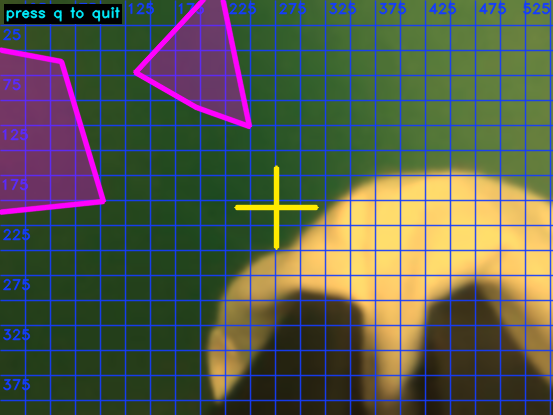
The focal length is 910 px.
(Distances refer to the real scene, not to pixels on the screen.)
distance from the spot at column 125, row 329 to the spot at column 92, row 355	0.01 m.
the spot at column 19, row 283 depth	0.25 m.
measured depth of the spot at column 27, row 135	0.25 m.
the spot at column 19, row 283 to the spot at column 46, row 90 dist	0.05 m.
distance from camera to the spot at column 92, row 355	0.24 m.
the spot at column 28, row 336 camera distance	0.24 m.
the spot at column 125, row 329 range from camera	0.24 m.
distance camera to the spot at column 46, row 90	0.25 m.
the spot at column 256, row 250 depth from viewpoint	0.23 m.
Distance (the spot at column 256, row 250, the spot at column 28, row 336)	0.06 m.
